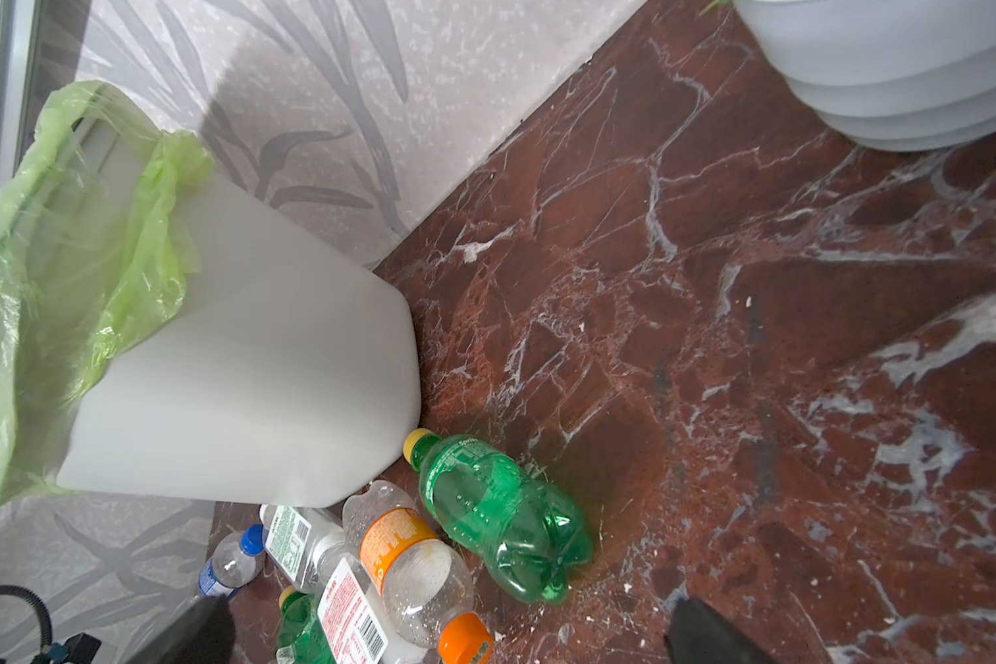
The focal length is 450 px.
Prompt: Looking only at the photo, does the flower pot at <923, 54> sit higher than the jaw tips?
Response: Yes.

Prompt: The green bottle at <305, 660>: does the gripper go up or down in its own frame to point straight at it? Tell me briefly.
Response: Move down.

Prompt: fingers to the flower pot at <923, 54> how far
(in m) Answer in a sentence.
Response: The flower pot at <923, 54> is located 0.230 meters from the end effector's fingertips.

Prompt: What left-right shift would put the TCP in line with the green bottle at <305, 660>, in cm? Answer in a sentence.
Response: Compared with the fingertips, the green bottle at <305, 660> sits off to the side by 11.6 centimeters left.

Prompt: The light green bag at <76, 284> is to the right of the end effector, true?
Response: No

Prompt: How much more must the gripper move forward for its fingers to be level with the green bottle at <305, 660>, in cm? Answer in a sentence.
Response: The gripper's remaining advance to be level with the green bottle at <305, 660> is 17.2 centimeters.

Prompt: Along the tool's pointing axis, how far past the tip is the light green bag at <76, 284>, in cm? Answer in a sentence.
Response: In the pointing direction, the distance still to close between the jaws and the light green bag at <76, 284> is 16.7 centimeters.

